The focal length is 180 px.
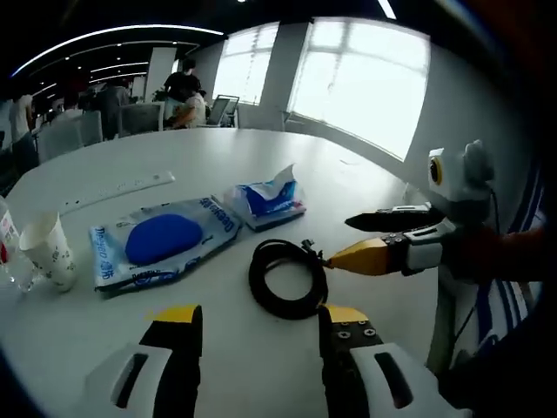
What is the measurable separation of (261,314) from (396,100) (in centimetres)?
219.8

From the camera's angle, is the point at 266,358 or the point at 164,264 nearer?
the point at 266,358

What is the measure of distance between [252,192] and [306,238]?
0.113m

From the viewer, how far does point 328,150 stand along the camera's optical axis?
32.76 inches

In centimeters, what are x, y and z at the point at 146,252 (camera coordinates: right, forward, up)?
(-15.2, 18.9, -4.0)

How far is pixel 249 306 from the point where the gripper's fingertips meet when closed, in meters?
0.072

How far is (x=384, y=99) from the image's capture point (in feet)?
4.551

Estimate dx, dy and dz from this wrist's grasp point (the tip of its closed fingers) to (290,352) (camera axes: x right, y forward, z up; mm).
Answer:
(22, 21, -78)

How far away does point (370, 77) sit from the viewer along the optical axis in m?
1.362

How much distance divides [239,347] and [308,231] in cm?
20.7

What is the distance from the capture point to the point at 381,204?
1.538ft

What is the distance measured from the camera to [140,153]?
1.465 feet

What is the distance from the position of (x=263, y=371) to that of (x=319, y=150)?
83.3 centimetres

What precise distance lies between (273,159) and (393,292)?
1.533 feet

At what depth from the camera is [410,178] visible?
154.1cm

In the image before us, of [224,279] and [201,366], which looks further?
[224,279]

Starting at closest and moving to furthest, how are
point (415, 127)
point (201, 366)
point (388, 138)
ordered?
1. point (201, 366)
2. point (415, 127)
3. point (388, 138)

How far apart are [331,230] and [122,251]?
326mm

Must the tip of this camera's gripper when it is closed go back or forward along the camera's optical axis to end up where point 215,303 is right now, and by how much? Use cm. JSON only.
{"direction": "forward", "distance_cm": 5.0}

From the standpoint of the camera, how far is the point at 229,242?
9.67 inches

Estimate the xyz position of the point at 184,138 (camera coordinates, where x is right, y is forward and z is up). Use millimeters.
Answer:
(-335, 614, 319)

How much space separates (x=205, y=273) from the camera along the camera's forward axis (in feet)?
0.658

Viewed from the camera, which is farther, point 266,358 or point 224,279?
point 224,279

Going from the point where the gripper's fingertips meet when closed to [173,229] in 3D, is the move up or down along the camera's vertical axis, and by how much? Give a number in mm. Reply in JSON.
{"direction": "up", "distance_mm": 38}

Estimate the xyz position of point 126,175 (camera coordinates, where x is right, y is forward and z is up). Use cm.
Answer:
(-34.4, 33.6, 10.7)

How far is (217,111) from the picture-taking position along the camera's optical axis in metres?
1.860

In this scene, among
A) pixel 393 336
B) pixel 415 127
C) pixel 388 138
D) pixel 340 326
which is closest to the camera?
pixel 340 326
